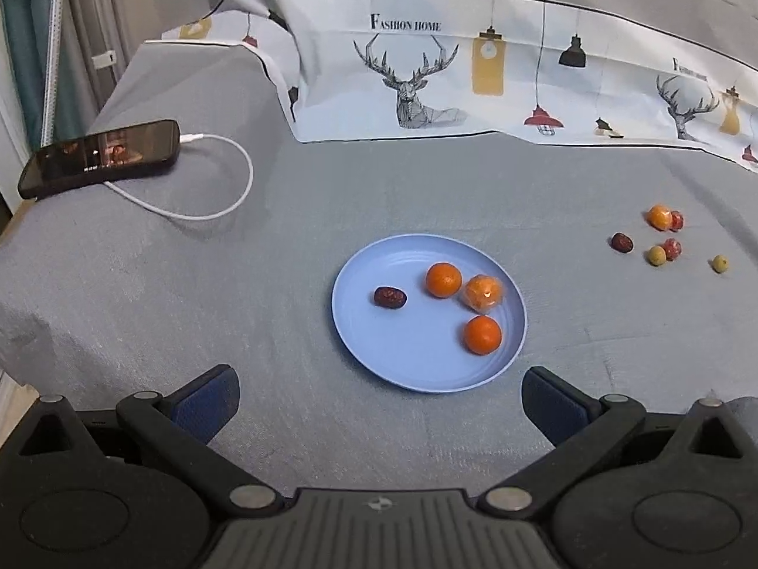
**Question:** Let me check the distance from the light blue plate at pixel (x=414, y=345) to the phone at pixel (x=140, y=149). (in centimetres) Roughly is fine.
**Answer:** Around 31 cm

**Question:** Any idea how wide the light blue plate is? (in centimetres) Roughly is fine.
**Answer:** Around 19 cm

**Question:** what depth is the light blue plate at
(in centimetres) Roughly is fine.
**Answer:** Around 41 cm

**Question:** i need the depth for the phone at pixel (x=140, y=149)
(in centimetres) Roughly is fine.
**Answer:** Around 33 cm

